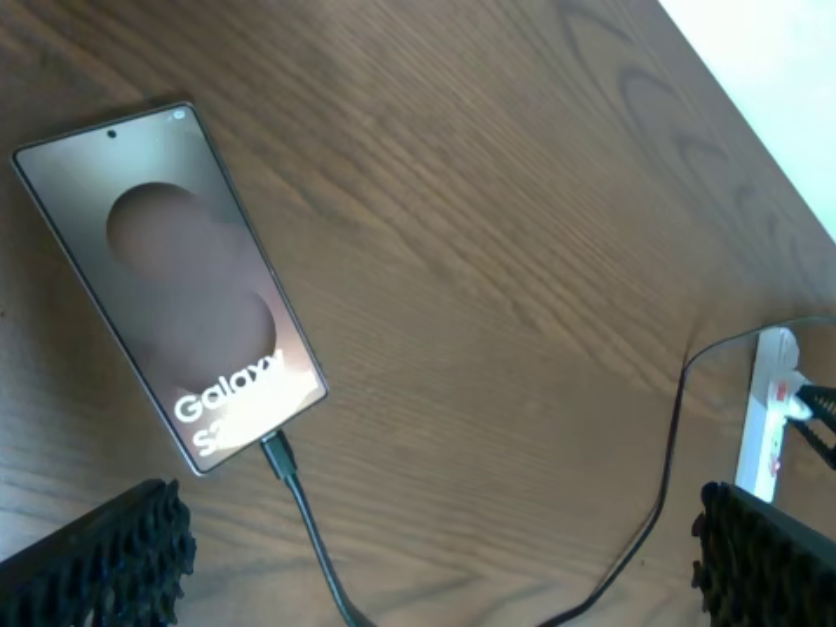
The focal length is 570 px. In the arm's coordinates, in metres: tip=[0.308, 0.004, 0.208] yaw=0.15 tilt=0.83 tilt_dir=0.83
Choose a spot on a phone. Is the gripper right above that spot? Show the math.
Phone: pixel (126, 180)
Going straight down, the gripper lands at: (152, 396)
Error right in the picture ≈ -0.013 m
Error up in the picture ≈ 0.095 m
Picture right, in the arm's axes = (cos(yaw), sin(yaw)) = (cos(0.15), sin(0.15)) = (0.989, 0.149)
Picture up, in the arm's axes = (-sin(yaw), cos(yaw)) = (-0.149, 0.989)
Move = error right × picture right + error up × picture up = -0.013 × (0.989, 0.149) + 0.095 × (-0.149, 0.989) = (-0.027, 0.092) m
New position = tip + move = (0.308, 0.004) + (-0.027, 0.092) = (0.281, 0.096) m
Length of the move = √((-0.027)² + 0.092²) = 0.096 m
Lined up (within 0.02 m)? 0.096 ≥ 0.02, so no
